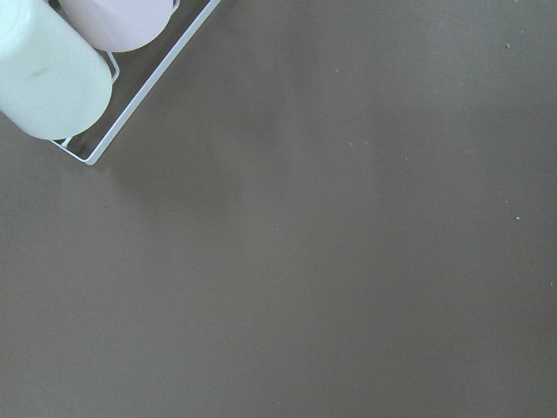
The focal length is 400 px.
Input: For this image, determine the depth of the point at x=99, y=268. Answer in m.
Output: 0.349 metres.
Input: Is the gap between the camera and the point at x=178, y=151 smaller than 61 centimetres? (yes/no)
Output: Yes.
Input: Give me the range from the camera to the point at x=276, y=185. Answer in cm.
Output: 37.2 centimetres.
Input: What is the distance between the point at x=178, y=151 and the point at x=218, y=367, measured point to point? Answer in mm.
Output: 194 millimetres.
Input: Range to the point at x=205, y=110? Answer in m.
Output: 0.374 metres.
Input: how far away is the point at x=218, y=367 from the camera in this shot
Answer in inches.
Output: 13.7 inches.
